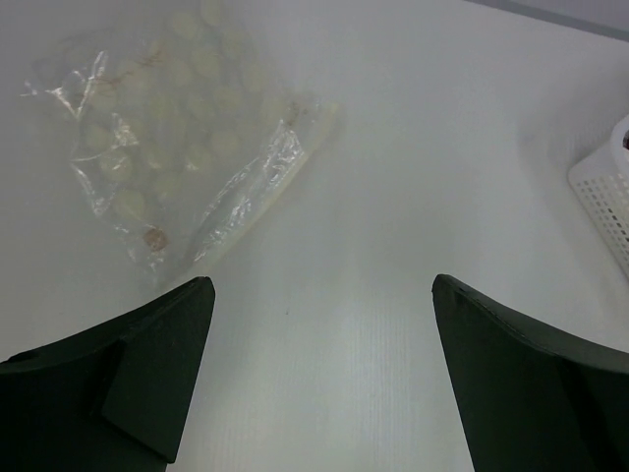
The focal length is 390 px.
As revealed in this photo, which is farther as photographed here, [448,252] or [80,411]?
[448,252]

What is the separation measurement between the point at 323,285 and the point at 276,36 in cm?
29.9

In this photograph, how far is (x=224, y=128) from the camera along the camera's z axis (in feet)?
1.385

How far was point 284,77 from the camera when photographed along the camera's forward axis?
1.470 ft

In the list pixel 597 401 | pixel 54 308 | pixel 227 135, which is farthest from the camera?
pixel 227 135

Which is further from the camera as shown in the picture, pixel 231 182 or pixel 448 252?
pixel 448 252

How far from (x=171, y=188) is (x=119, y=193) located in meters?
0.051

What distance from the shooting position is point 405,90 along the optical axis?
0.483 m

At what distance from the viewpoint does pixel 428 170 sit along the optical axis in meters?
0.472

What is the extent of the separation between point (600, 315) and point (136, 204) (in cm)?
58.5

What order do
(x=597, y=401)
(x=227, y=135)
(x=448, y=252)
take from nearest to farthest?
(x=597, y=401), (x=227, y=135), (x=448, y=252)

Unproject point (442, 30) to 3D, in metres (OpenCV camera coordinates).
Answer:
(0.166, -0.277, 0.512)

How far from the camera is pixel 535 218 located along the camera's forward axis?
19.61 inches

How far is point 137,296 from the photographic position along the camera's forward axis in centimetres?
37.7

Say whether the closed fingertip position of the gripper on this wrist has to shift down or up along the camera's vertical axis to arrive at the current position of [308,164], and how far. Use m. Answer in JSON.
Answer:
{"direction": "up", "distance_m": 0.101}

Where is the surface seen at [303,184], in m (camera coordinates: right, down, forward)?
(-0.018, -0.059, 0.433)

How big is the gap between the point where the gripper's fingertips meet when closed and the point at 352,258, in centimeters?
28.6

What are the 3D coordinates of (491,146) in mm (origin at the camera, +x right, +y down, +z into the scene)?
(226, -119, 500)

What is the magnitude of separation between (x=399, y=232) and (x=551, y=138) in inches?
10.71

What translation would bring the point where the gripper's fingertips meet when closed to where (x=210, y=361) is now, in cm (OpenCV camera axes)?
(-11.0, 10.6, 23.5)

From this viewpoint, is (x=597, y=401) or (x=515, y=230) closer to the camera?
(x=597, y=401)

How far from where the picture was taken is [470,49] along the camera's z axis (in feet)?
1.698

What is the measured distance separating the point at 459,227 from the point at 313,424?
0.282 metres

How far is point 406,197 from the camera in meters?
0.460

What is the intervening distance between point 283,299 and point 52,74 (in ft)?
1.092

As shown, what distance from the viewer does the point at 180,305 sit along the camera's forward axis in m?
0.114

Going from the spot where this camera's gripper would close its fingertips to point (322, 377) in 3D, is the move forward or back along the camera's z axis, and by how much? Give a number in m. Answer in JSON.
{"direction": "forward", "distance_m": 0.257}
